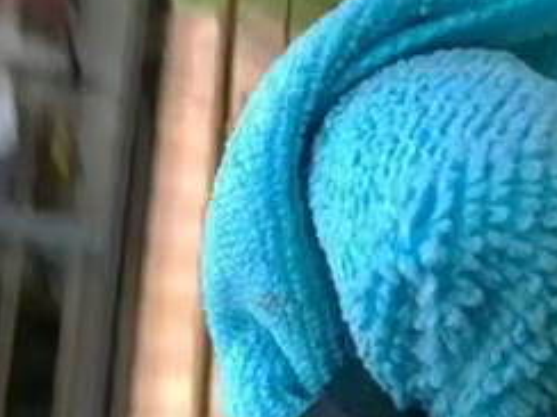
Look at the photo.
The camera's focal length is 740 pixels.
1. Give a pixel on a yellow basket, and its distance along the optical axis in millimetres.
There isn't a yellow basket in this view.
2. How far does the spot at (x=176, y=162) sit from the spot at (x=199, y=386), in millimetres? Roughly is fine.
145 mm
